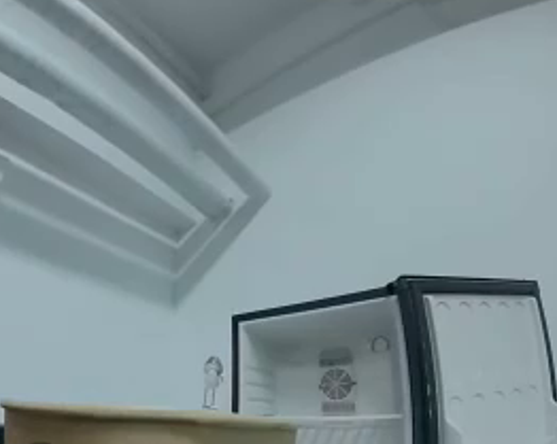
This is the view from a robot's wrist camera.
From where the picture was taken, the surface at (366, 192) is about 1.289 m away.
Compared with the surface at (160, 232), the surface at (217, 117) is farther from the lens by 0.441 m.
The surface at (41, 360) has a depth from the camera of 0.726 m.
